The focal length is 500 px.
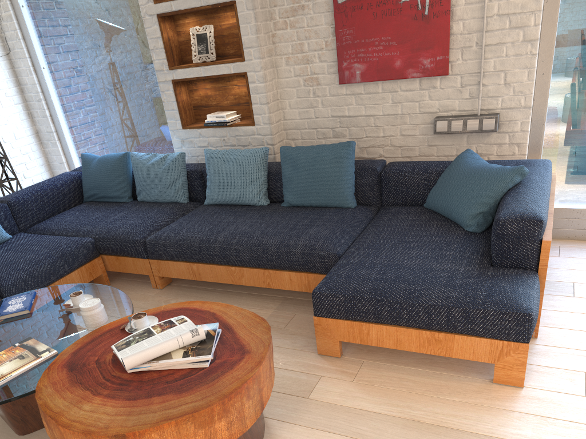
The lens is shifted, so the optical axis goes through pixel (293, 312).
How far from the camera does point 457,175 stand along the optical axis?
2.88 m

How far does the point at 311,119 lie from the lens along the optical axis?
3.75 meters

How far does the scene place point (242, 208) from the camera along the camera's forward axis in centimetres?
358

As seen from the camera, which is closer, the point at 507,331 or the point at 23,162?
the point at 507,331

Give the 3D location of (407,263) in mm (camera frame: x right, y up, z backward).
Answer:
(570, 243, -2490)

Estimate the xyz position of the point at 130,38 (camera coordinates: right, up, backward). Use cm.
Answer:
(-136, 229, -416)

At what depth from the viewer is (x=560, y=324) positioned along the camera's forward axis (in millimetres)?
2596

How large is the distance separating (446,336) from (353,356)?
52 centimetres

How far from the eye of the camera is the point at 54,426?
1751mm

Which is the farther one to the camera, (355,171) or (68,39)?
(68,39)

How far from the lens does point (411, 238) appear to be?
2748 mm

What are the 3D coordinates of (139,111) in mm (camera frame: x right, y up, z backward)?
(-1383, 1808, -4491)

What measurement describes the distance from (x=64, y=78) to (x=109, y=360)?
382cm

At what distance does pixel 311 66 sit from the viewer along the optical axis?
3554 millimetres

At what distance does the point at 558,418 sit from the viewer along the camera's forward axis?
2.04 m

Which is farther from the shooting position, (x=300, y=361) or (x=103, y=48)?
(x=103, y=48)

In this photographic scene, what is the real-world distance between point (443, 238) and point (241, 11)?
7.01 ft

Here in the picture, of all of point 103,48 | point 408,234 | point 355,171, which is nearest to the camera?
point 408,234

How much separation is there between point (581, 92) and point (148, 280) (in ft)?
10.3

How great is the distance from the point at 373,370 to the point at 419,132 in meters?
1.90

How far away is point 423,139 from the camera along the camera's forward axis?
11.4ft

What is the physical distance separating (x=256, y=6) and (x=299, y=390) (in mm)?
2642

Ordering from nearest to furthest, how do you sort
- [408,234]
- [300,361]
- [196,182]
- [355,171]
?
[300,361] → [408,234] → [355,171] → [196,182]
